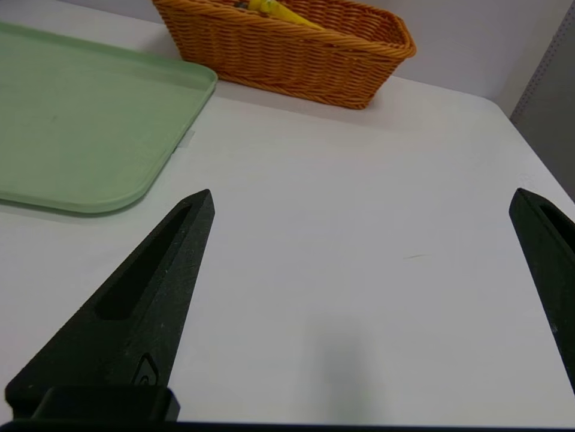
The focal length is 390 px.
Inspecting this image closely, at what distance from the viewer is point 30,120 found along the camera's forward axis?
34.1 cm

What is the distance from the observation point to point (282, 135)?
1.290ft

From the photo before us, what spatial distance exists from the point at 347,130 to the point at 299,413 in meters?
0.31

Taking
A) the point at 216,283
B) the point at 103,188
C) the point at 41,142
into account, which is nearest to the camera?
the point at 216,283

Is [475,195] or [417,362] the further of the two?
[475,195]

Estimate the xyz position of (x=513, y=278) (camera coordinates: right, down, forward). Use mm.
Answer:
(172, 48, 279)

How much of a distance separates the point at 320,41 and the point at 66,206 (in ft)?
0.93

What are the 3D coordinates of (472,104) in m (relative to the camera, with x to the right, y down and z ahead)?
(0.283, -0.170, 0.568)

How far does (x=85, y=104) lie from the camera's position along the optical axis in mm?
376

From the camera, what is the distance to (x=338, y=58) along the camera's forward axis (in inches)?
16.42

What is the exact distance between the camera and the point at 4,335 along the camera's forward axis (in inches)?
7.86

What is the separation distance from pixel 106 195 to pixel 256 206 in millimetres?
104

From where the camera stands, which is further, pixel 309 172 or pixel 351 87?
pixel 351 87

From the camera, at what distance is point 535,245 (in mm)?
97

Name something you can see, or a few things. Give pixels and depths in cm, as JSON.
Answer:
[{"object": "tray", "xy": [30, 120], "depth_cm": 34.1}]

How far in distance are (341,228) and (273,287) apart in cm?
8.1

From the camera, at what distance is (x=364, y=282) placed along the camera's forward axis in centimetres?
25.7

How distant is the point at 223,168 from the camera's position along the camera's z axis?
1.098 feet
